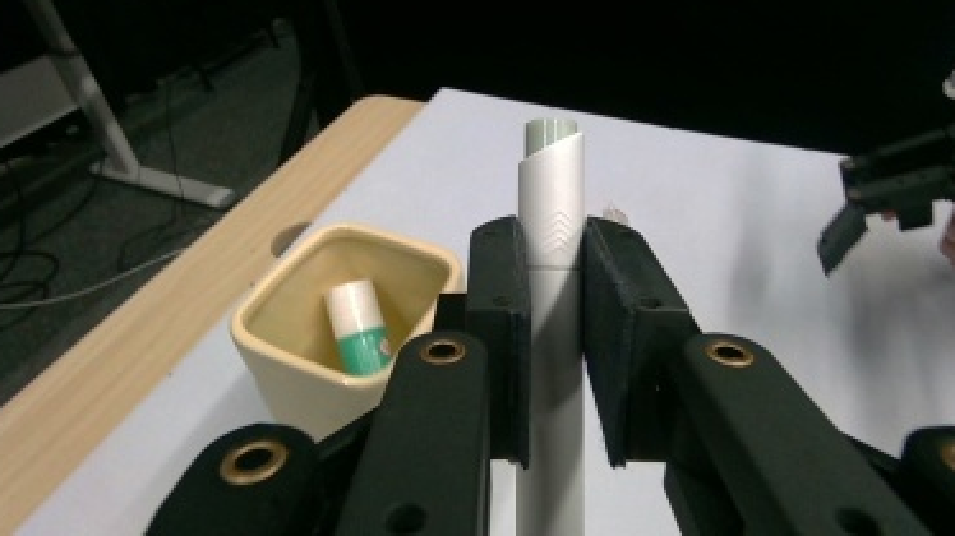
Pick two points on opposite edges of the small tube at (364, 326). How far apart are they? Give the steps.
Physical size: about 2.4 cm
Endpoints: (336, 334), (383, 321)
Apparent size = sqrt((383 - 336)^2 + (334 - 321)^2) = 49 px
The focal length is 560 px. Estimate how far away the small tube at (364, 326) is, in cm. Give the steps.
Depth = focal length * physical size / apparent size = 560 * 2.4 / 49 = 27.4 cm
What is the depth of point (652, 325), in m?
0.073
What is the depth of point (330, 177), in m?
0.529
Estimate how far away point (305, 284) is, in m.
0.268
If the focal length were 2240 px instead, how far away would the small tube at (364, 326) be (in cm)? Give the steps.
Depth = focal length * physical size / apparent size = 2240 * 2.4 / 49 = 109.7 cm
